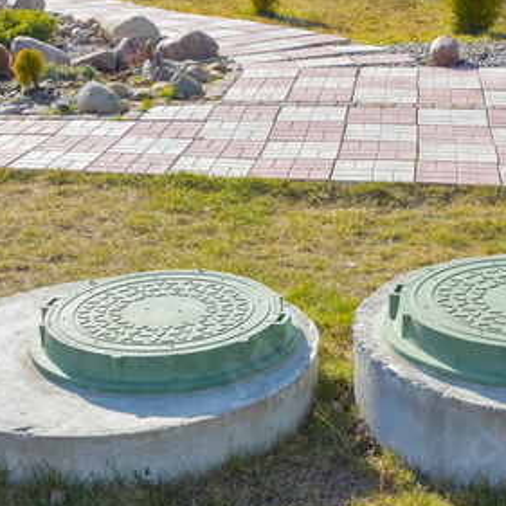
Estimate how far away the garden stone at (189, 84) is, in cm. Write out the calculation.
Edge pixels: (171, 85), (202, 85)
Actual span: about 28.8 cm
Span in pixels = 202 - 171 = 31 px
Focal length: about 920 px
Distance = focal length * actual span / span in pixels = 920 * 28.8 / 31 = 854.7 cm
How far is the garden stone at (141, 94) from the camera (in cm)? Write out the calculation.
Edge pixels: (129, 94), (157, 92)
Actual span: about 27.0 cm
Span in pixels = sqrt((157 - 129)^2 + (94 - 92)^2) = 28 px
Distance = focal length * actual span / span in pixels = 920 * 27.0 / 28 = 887.1 cm
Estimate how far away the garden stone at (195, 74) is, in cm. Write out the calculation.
Edge pixels: (184, 64), (210, 81)
Actual span: about 31.6 cm
Span in pixels = sqrt((210 - 184)^2 + (81 - 64)^2) = 31 px
Distance = focal length * actual span / span in pixels = 920 * 31.6 / 31 = 937.8 cm
